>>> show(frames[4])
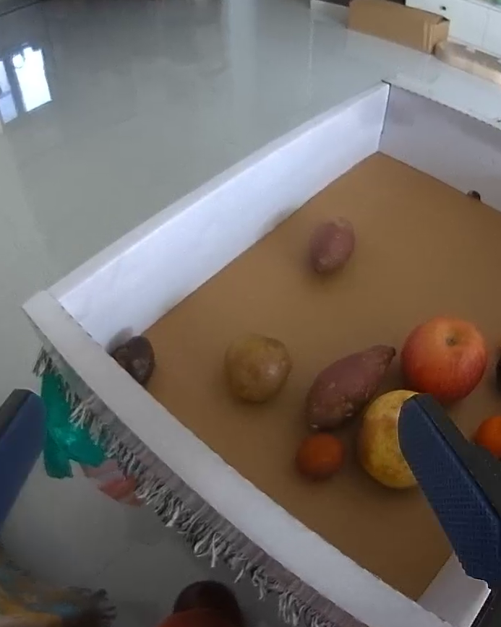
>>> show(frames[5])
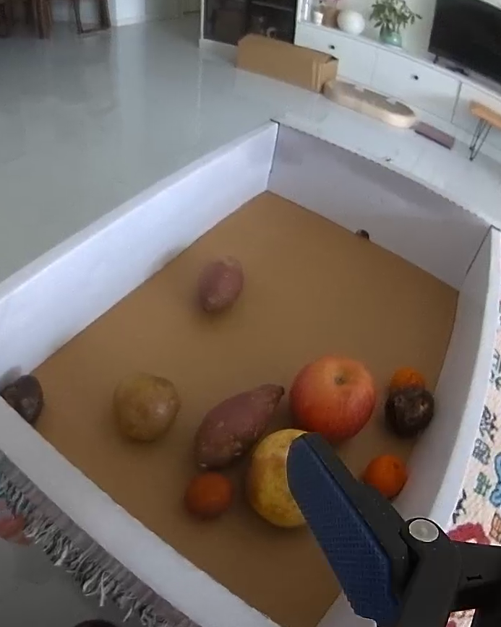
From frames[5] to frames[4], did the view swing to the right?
No

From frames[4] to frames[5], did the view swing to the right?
Yes

